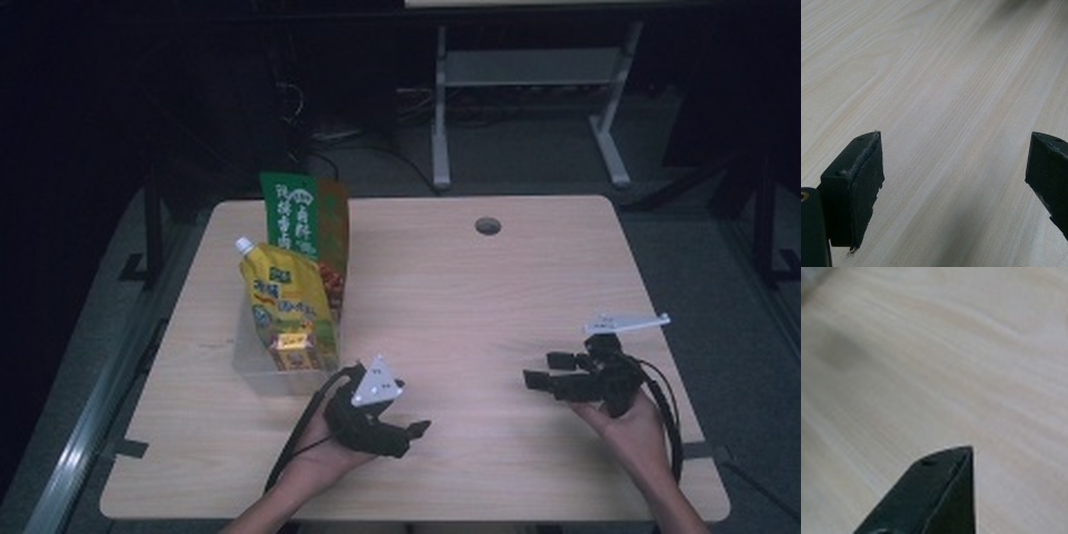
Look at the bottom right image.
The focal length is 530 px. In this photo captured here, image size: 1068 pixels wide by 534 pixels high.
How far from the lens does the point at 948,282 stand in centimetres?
28.2

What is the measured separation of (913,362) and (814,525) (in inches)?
3.30

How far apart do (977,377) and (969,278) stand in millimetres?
69

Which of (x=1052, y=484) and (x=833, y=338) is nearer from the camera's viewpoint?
(x=1052, y=484)

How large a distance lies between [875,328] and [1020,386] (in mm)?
107

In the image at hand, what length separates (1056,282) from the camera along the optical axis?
237 mm

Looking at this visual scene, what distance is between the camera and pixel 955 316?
0.262 meters

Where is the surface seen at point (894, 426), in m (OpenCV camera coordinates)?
(-0.016, 0.011, 0.239)

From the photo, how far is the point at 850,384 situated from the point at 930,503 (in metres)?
0.198

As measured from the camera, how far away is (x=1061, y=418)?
19.0 cm

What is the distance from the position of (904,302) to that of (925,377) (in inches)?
2.46

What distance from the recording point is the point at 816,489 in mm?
242

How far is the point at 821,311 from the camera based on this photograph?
33.2 centimetres

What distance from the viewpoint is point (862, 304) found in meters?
0.312

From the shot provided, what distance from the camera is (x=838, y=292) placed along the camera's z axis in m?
0.334

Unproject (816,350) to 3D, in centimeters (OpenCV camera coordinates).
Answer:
(-5.9, -2.6, 30.8)

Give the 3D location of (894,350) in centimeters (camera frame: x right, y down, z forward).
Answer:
(-1.7, -2.4, 27.1)

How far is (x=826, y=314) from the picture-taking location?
1.070ft

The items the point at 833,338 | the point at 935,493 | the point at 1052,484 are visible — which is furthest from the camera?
the point at 833,338

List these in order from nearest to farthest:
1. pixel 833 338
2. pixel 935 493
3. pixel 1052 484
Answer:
pixel 935 493, pixel 1052 484, pixel 833 338
